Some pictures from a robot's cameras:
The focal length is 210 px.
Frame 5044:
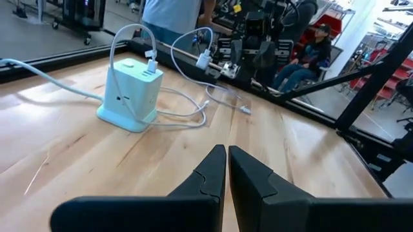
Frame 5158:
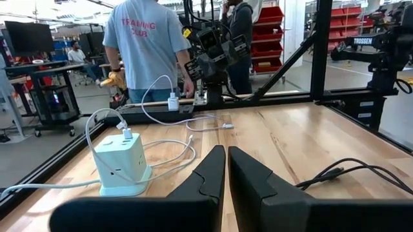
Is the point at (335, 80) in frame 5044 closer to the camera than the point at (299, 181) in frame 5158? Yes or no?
no
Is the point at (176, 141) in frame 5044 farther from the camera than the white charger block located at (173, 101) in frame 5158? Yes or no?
no
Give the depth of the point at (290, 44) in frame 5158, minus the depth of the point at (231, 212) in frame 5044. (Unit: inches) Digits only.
146.1
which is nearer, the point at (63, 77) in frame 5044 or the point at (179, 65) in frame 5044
point at (63, 77) in frame 5044
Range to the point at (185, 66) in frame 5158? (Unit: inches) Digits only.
22.6
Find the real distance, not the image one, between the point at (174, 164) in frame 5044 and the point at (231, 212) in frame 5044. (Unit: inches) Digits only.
4.0
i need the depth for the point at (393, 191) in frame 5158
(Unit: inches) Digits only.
12.4
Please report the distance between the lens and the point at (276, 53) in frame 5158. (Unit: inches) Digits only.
126.4
